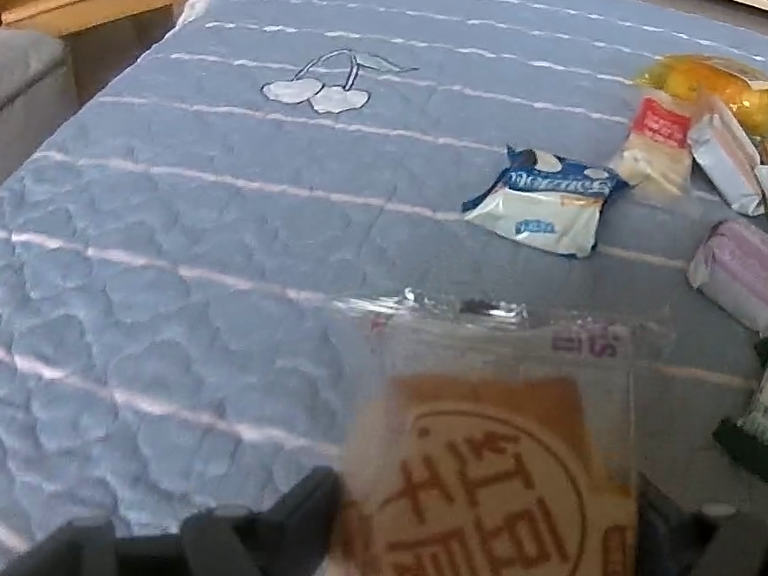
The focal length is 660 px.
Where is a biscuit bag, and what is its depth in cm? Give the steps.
Location: (488, 463)
Opposite edges: (344, 485), (634, 483)
Size in the image = √((634 - 344)² + (485 - 483)²) = 290 px
Real size ≈ 5.6 cm
Depth = focal length · real size / size in the image = 660 · 5.6 / 290 = 12.7 cm
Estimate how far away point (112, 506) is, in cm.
16.6
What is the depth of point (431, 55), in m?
0.40
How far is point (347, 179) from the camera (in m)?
0.29
